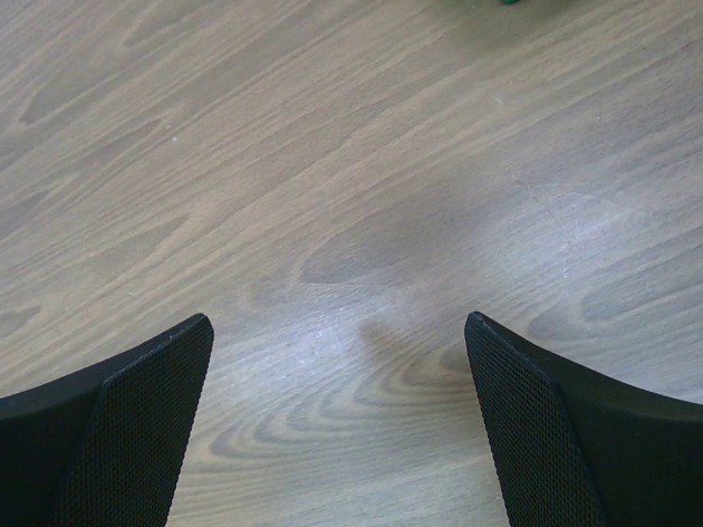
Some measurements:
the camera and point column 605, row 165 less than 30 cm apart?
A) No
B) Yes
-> B
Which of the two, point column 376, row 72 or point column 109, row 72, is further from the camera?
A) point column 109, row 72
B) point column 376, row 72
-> A
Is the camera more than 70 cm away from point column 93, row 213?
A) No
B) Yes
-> A
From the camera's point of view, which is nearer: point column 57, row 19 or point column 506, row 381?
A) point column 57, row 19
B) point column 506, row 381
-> B
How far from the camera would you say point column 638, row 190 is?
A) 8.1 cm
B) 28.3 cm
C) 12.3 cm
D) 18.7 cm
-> D
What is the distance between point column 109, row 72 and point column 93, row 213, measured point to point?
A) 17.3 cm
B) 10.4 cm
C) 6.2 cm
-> B
